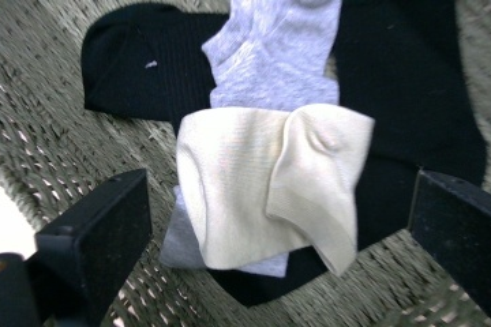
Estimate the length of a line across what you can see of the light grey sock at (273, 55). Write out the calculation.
Actual span: about 7.3 cm
Edge pixels: (206, 55), (329, 55)
Span in pixels = 329 - 206 = 123 px
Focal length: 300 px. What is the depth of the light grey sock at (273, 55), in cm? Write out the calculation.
Distance from the camera = focal length * actual span / span in pixels = 300 * 7.3 / 123 = 17.8 cm
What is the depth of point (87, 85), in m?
0.19
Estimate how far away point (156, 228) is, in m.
0.20
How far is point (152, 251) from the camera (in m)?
0.20
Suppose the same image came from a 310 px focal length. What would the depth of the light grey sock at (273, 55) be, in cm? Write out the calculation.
Distance from the camera = focal length * actual span / span in pixels = 310 * 7.3 / 123 = 18.4 cm
